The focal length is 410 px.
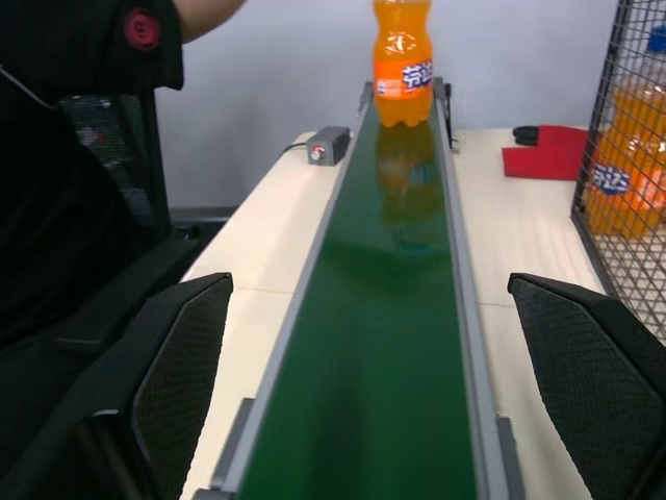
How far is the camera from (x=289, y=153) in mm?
632

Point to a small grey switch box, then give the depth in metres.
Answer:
[327,145], 0.551 metres

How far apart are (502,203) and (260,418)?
34.8 cm

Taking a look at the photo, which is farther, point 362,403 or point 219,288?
point 362,403

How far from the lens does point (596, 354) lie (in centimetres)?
7.0

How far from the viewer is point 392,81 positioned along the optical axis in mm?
425

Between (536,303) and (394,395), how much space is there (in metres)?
0.087

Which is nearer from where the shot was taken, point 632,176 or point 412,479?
point 412,479

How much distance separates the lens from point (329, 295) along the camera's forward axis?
0.713 ft

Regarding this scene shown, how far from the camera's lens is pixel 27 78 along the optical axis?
19.66 inches

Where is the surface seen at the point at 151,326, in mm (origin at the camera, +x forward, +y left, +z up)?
(69, 31, -13)

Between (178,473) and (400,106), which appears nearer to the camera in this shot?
(178,473)

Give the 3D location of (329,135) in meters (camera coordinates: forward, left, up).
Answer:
(0.571, 0.004, 0.159)

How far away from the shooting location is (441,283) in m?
0.215

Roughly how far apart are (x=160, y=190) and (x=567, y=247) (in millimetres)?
654

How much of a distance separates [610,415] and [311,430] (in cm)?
10.8

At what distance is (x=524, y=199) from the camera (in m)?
0.421

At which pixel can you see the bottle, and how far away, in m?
(404, 63), 0.413 m

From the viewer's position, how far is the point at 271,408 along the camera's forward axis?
163 millimetres
